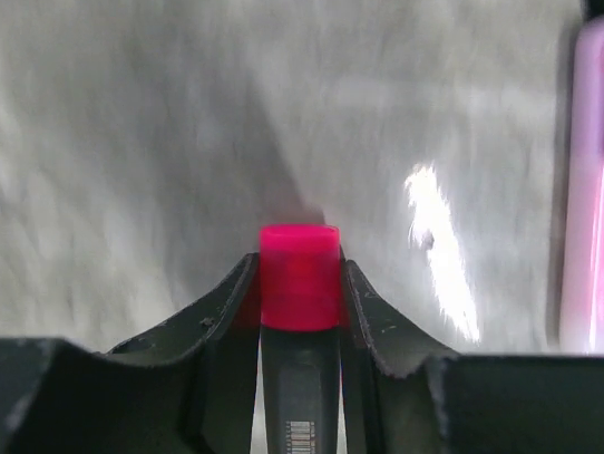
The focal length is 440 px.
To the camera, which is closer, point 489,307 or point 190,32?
point 190,32

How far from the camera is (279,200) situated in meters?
0.15

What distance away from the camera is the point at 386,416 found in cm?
5.3

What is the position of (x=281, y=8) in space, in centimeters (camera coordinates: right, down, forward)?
(-0.6, -6.8, 13.4)

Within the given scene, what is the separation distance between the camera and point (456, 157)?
14.7cm

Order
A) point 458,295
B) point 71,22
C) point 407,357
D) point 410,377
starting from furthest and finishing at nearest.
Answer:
point 458,295 → point 71,22 → point 407,357 → point 410,377

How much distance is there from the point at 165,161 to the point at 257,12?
5.6 cm

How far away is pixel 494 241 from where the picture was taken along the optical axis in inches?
6.10

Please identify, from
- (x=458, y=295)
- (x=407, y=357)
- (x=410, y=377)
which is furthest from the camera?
(x=458, y=295)

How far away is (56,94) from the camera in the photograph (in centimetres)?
13.9

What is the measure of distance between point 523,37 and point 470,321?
10.2 centimetres

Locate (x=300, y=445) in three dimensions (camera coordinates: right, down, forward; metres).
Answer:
(0.000, 0.070, 0.141)

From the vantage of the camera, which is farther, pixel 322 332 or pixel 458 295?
pixel 458 295

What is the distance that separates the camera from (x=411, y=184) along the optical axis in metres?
0.15

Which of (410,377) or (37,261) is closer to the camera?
(410,377)

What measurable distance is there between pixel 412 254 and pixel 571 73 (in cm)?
8.2

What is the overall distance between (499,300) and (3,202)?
17.7cm

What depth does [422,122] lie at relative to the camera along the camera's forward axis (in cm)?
14.4

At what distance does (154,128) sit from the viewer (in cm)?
14.3

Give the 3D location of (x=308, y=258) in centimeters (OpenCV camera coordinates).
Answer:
(0.2, 0.9, 13.3)

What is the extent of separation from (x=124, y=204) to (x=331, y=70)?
0.08 metres

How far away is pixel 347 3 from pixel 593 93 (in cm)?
8.3

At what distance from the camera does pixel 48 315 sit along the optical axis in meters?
0.16
